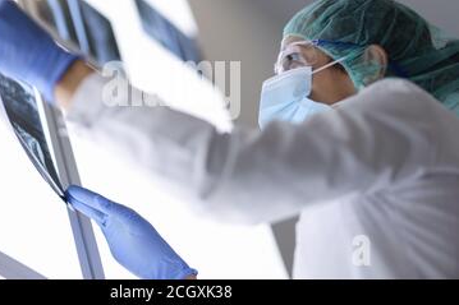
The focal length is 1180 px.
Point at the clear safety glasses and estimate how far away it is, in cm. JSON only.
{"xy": [306, 54], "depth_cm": 172.6}
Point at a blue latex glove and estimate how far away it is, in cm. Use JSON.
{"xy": [131, 238], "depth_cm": 169.7}
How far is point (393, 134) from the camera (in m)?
1.317
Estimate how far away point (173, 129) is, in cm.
127.6
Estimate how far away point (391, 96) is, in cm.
136.0
